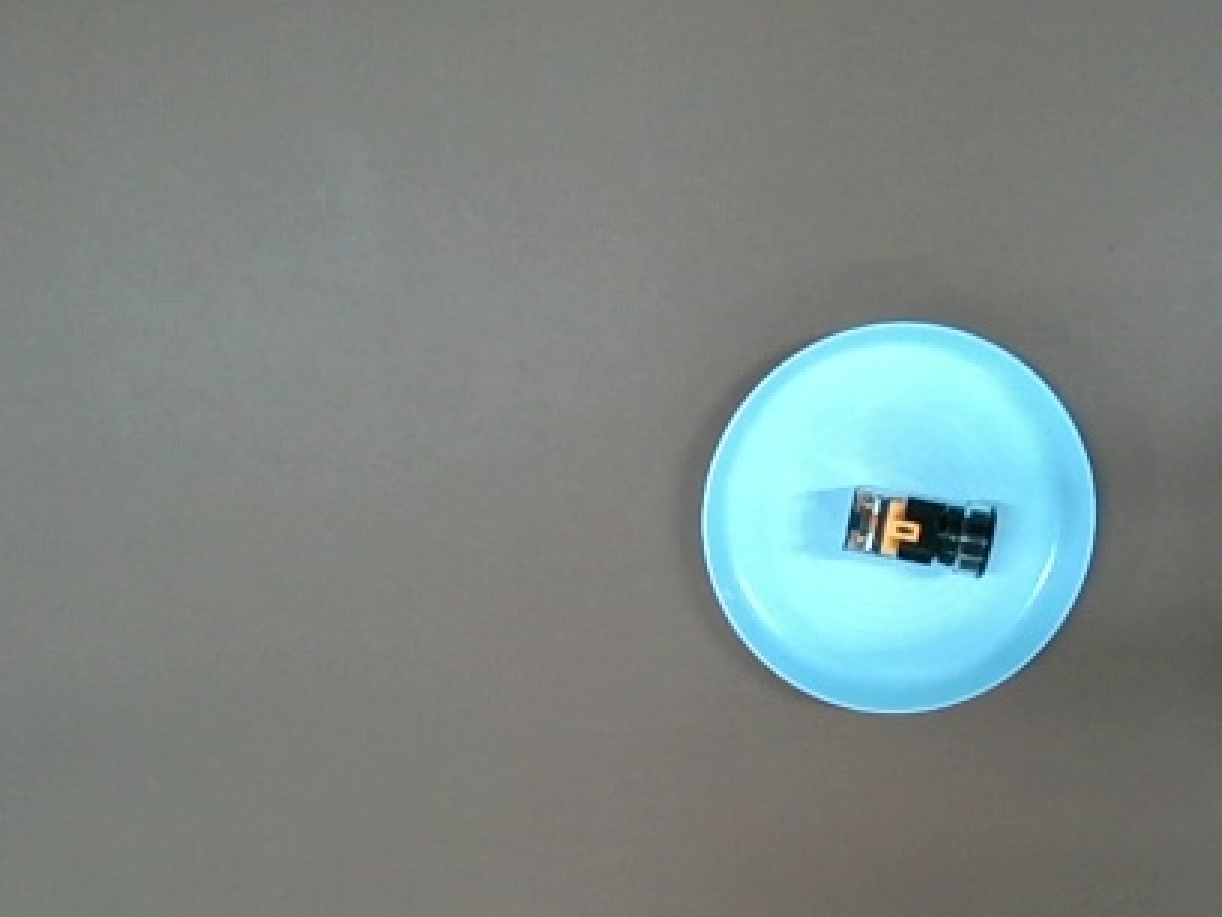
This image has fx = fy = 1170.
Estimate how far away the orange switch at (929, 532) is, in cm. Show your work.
True size ≈ 6.5 cm
Endpoints: (847, 517), (989, 543)
Size in pixels = √((989 − 847)² + (543 − 517)²) = 144 px
Depth = focal length × true size / size in pixels = 1170 × 6.5 / 144 = 52.8 cm
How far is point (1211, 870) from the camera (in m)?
0.60
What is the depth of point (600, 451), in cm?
56.4
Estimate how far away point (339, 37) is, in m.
0.53
